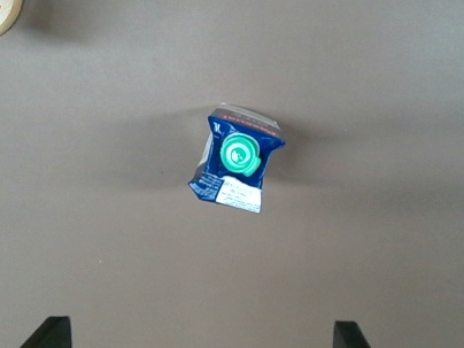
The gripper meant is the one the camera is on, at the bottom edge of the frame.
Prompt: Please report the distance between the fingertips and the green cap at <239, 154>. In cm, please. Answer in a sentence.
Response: The green cap at <239, 154> lies roughly 22.5 centimeters from the fingertips.

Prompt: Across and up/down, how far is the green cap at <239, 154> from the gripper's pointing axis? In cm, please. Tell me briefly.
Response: Move the gripper 1.7 centimeters right and 6.3 centimeters up.

